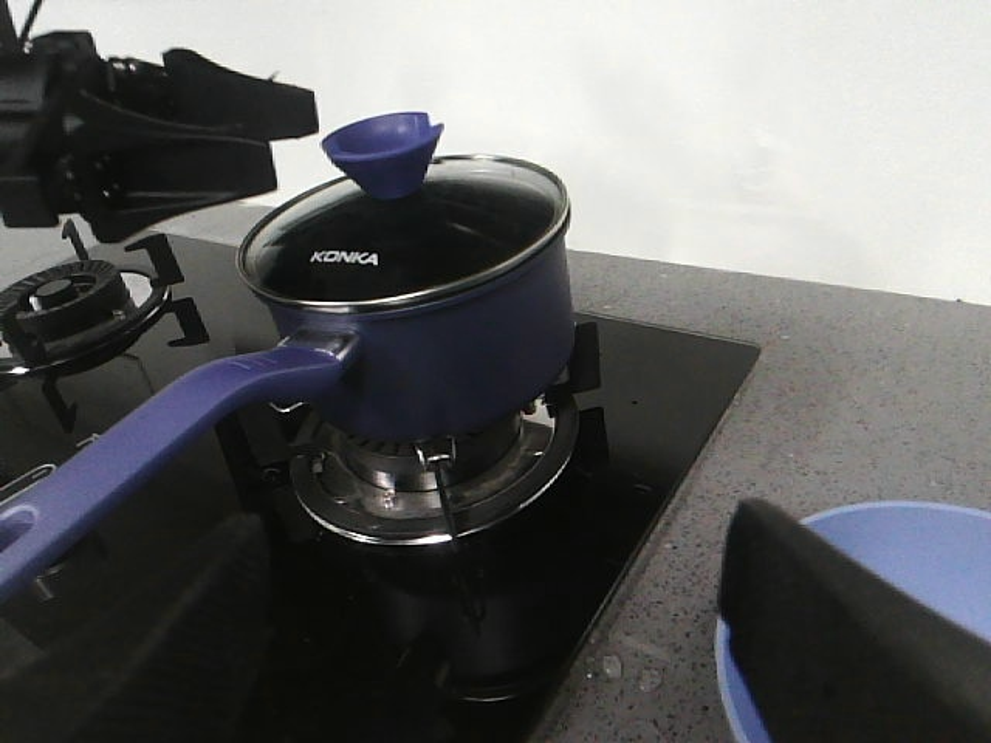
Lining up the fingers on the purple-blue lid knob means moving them 58 mm left and 31 mm up.
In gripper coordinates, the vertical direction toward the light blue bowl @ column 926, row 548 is down.
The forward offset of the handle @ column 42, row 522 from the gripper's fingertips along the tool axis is 103 mm.
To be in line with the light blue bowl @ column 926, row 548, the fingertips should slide 167 mm right.
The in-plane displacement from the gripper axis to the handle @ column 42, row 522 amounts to 139 mm left and 58 mm down.
